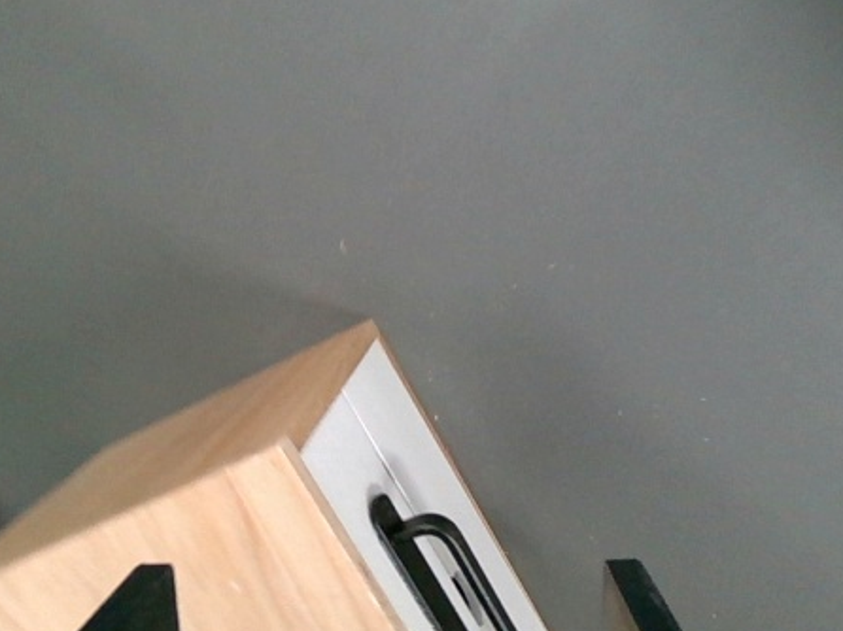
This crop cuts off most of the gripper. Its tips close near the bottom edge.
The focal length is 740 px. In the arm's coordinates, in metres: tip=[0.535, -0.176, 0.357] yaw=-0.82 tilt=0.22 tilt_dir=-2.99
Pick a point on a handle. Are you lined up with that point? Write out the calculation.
Handle: pixel (397, 531)
Where the gripper would land: (489, 279)
Offset right in the image ~ -0.041 m
Offset up in the image ~ -0.107 m
Image right, in the arm's axes = (cos(yaw), sin(yaw)) = (cos(-0.82), sin(-0.82)) = (0.682, -0.731)
Image up, in the arm's axes = (-sin(yaw), cos(yaw)) = (0.731, 0.682)
Move = offset right * image right + offset up * image up = -0.041 * (0.682, -0.731) + (-0.107) * (0.731, 0.682) = (-0.106, -0.043) m
Target = tip + move = (0.535, -0.176) + (-0.106, -0.043) = (0.429, -0.219) m
Length of the move = sqrt((-0.106)**2 + (-0.043)**2) = 0.114 m
Lined up (within 0.02 m)? 0.114 >= 0.02, so no
